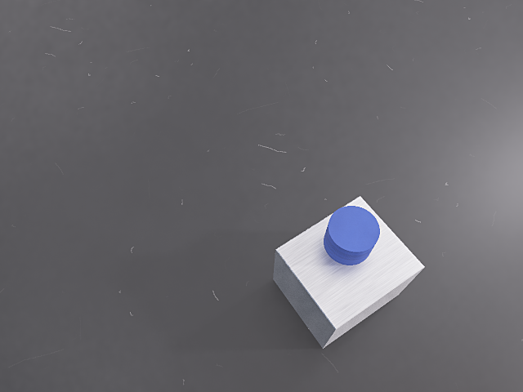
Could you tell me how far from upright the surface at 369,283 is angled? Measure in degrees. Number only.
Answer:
90
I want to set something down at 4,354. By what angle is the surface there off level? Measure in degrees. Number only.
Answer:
0
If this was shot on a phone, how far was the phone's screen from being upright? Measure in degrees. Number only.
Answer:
61
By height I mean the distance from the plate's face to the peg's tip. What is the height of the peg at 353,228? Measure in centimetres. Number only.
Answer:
2.4
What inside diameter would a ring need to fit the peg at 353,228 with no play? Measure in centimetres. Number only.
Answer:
3.2
